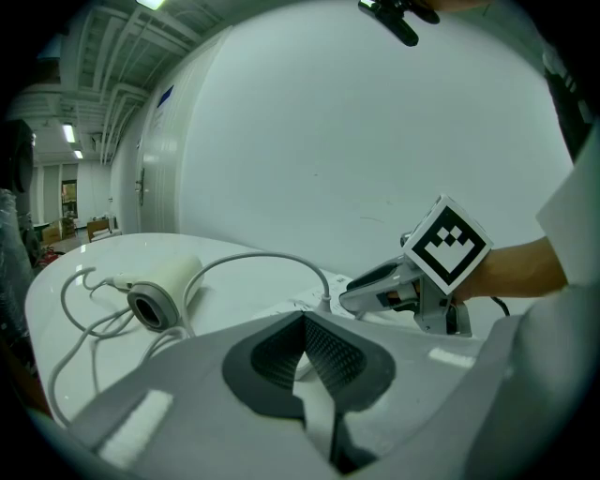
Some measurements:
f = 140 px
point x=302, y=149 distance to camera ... 350 mm
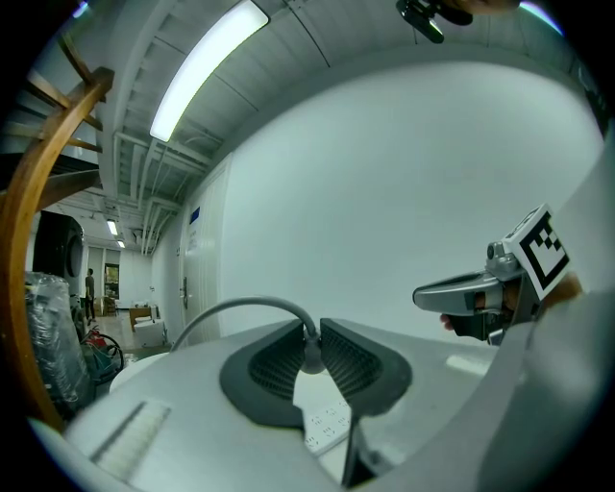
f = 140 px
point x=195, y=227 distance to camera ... 1152 mm
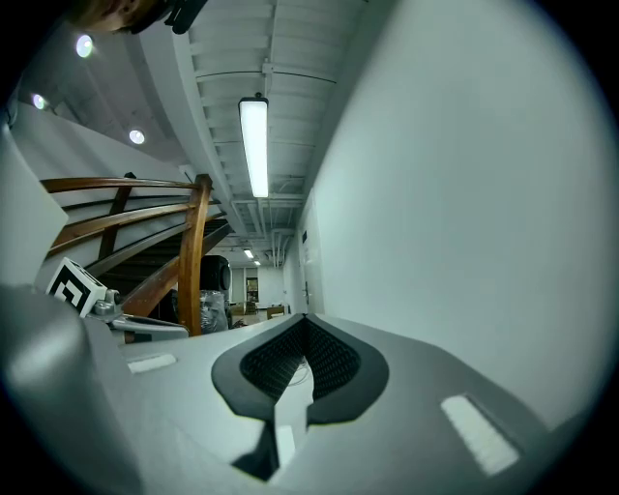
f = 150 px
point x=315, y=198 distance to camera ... 1438 mm
